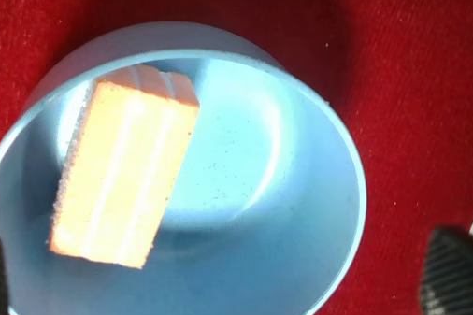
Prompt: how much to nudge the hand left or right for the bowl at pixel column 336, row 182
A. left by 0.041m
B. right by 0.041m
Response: B.

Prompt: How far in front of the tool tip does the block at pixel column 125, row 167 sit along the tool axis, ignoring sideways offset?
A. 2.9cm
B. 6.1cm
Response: B.

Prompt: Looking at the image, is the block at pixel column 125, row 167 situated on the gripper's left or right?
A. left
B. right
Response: A.

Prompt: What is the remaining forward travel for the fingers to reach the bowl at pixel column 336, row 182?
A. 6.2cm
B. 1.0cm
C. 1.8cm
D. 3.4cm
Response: A.

